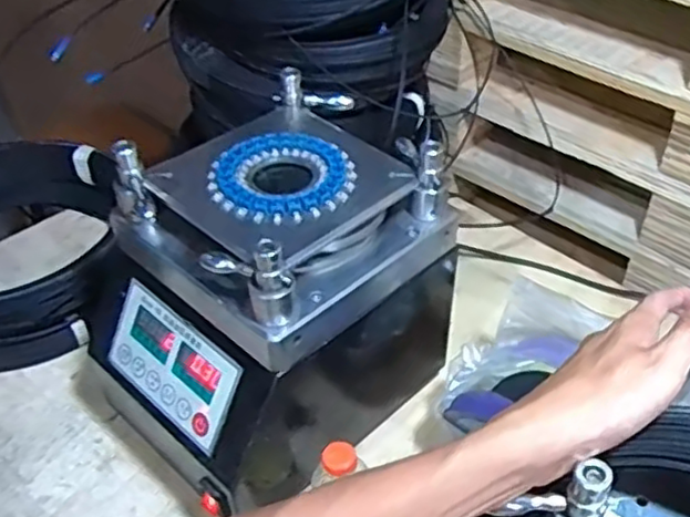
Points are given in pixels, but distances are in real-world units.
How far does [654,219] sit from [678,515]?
2.208 feet

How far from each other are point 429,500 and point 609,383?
0.112m

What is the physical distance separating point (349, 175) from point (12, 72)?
83.8 cm

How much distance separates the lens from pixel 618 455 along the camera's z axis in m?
0.364

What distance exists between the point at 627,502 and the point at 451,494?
0.351 ft

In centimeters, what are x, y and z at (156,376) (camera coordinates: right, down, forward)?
(-16.3, 10.4, 63.8)

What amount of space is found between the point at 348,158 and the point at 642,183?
509mm

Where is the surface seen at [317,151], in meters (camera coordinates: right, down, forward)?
(-0.023, -0.092, 0.636)

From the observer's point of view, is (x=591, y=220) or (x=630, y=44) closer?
(x=630, y=44)

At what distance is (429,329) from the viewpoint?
789mm

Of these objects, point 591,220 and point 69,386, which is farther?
point 591,220

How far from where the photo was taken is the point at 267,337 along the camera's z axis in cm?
53.3

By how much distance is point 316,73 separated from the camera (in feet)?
2.724

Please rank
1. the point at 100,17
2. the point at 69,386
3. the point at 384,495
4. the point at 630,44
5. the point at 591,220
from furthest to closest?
the point at 100,17 > the point at 591,220 > the point at 630,44 > the point at 69,386 > the point at 384,495

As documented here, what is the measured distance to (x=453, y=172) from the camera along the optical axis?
118.3 centimetres

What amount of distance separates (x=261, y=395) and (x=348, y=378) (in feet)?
0.681

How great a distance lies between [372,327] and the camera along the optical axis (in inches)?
28.47

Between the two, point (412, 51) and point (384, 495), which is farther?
point (412, 51)

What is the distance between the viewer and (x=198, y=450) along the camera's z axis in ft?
1.955

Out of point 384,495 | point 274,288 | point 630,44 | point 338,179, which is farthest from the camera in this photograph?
point 630,44

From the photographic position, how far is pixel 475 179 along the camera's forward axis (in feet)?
3.834

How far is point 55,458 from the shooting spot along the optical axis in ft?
2.412

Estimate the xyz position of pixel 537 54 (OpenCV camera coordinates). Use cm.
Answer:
(26.3, -27.6, 98.1)
